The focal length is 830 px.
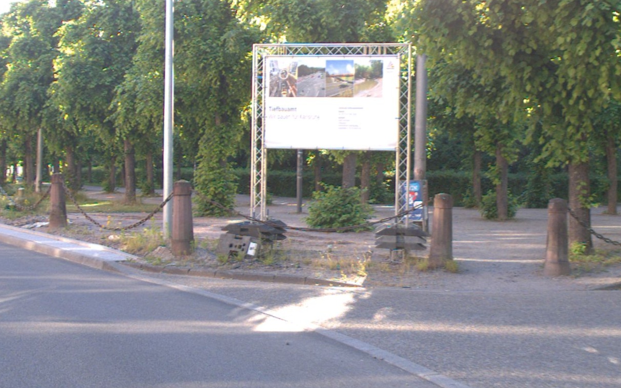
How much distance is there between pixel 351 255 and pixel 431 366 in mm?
7278

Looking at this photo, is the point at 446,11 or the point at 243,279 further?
the point at 446,11

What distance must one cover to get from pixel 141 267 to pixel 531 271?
20.6 feet

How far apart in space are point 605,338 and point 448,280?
14.6 feet

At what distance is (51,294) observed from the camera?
11026mm

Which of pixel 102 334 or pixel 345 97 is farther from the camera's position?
pixel 345 97

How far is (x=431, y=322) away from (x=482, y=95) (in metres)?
8.71

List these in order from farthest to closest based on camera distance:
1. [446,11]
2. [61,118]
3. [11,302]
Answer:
[61,118], [446,11], [11,302]

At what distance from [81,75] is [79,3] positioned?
28.2 ft

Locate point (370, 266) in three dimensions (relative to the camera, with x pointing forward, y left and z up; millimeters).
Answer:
(13112, -958, -1099)

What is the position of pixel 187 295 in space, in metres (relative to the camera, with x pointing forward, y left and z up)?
(10.77, 1.58, -1.24)

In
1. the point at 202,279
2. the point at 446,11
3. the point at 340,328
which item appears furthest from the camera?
the point at 446,11

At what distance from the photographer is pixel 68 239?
17111mm

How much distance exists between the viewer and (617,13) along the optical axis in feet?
41.8

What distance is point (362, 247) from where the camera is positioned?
16041 millimetres

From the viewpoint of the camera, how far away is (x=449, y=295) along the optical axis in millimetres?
10754

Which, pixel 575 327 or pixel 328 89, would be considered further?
pixel 328 89

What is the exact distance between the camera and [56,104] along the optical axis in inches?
1167

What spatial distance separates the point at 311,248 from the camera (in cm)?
1559

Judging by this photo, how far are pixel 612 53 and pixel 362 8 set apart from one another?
8.03 m

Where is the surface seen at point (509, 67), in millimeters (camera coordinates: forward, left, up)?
(14782, -3600, 2184)

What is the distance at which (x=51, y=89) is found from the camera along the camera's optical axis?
117 ft

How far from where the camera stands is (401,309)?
960 cm
